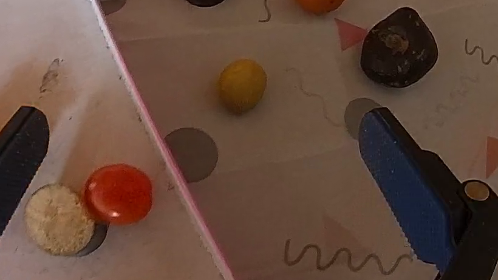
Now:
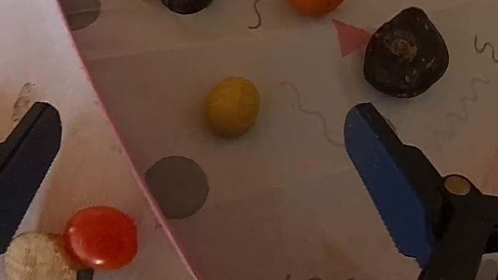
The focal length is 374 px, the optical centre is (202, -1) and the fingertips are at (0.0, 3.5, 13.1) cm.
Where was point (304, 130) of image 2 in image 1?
[306, 110]
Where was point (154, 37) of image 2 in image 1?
[174, 24]
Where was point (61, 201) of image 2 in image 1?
[82, 162]
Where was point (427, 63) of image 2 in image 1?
[417, 55]
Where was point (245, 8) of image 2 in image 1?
[256, 4]
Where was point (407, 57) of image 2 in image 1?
[400, 50]
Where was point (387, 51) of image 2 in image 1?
[382, 44]
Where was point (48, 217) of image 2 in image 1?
[69, 175]
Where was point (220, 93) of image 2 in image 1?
[232, 72]
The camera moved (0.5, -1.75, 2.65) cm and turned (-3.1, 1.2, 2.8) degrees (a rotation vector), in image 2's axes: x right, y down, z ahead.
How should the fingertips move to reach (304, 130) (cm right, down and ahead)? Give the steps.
In image 1: (306, 110)
Lens distortion: significant, but it mostly cancels in the depth
Corrected for the turn = (306, 110) rotated by (3.1, -1.2, -2.8) degrees = (301, 83)
Parallax in y = 83 − 130 = -47 px
Pixels from centre = 83 − (-1) = 84 px
Depth = (focal length × move down − pixels from centre × move ahead) / parallax = (374 × (-1.75) − 84 × 2.65) / (-47) = (-654.5 − 222.6) / (-47) = -877.1 / (-47) = 18.7 cm
Right of the camera ≈ 5.5 cm
Down from the camera ≈ 7.0 cm
Offset = (right, down, depth) − fingertips = (5.5, 7.0, 18.7) − (0.0, 3.5, 13.1) = (5.5, 3.5, 5.6) cm
Would the fingertips close on that exact spot? no
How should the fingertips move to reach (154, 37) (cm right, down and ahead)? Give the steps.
In image 1: (174, 24)
Lens distortion: small
Corrected for the turn = (174, 24) rotated by (3.1, -1.2, -2.8) degrees = (167, 5)
Parallax in y = 5 − 37 = -32 px
Pixels from centre = 5 − (-1) = 6 px
Depth = (focal length × move down − pixels from centre × move ahead) / parallax = (374 × (-1.75) − 6 × 2.65) / (-32) = (-654.5 − 15.9) / (-32) = -670.4 / (-32) = 20.9 cm
Right of the camera = (x − centre x) × depth / focal length = (154 − 202) × 20.9 / 374 = -2.7 cm
Down from the camera = (y − centre y) × depth / focal length = (37 − (-1)) × 20.9 / 374 = 2.1 cm
Offset = (right, down, depth) − fingertips = (-2.7, 2.1, 20.9) − (0.0, 3.5, 13.1) = (-2.7, -1.4, 7.8) cm
Would the fingertips close on that exact spot? no
